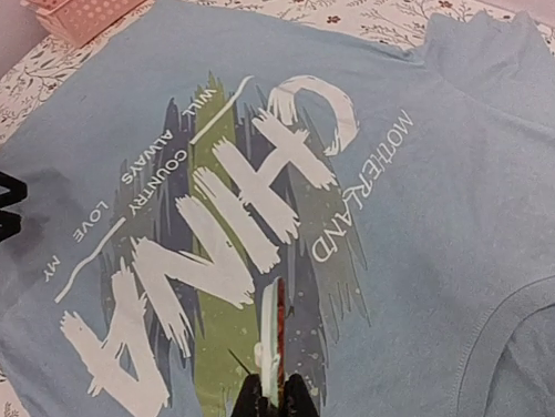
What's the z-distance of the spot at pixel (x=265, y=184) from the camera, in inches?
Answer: Approximately 11.7 in.
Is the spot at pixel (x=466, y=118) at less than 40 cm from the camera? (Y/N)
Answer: Y.
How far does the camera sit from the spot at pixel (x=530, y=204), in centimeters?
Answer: The depth is 24.2 cm.
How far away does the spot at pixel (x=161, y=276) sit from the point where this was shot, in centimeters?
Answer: 27.2 cm from the camera.
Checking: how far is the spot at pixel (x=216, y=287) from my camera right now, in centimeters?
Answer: It's about 26.0 cm away.
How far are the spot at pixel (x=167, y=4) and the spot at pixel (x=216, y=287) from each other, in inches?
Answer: approx 17.6 in
